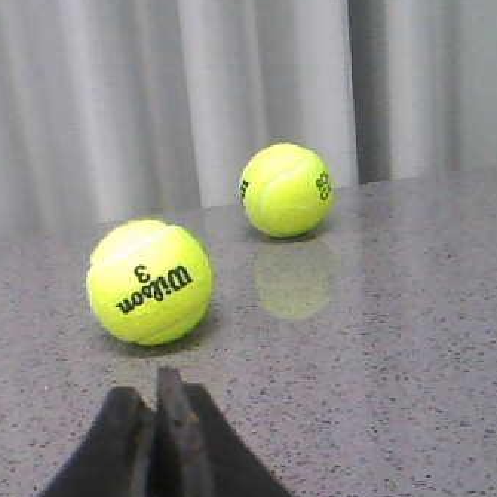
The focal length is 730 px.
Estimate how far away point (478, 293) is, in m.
0.399
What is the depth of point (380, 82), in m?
0.657
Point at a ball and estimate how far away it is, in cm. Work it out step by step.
Pixel: (149, 279)
Edge pixels: (86, 282), (211, 282)
Size in pixels = 211 - 86 = 125 px
Actual size ~ 6.6 cm
Distance = focal length * actual size / size in pixels = 730 * 6.6 / 125 = 38.5 cm
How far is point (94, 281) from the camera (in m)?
0.380
